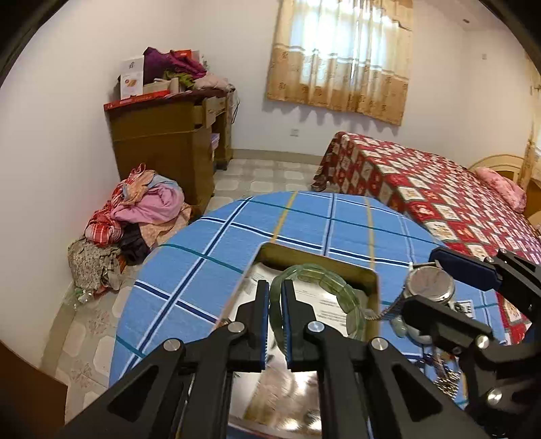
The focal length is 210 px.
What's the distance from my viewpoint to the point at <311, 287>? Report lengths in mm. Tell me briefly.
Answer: In this image, the depth of the point at <311, 287> is roughly 252 mm.
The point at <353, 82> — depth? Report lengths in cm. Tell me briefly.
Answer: The range from the camera to the point at <353, 82> is 154.4 cm.
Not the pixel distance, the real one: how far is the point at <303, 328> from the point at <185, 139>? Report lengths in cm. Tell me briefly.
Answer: The straight-line distance between the point at <303, 328> and the point at <185, 139> is 111.7 cm.
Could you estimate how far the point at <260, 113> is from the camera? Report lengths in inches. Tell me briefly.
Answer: Relative to the camera, the point at <260, 113> sits at a depth of 74.0 in.
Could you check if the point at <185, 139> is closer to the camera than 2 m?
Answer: Yep
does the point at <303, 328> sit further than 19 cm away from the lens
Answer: Nope
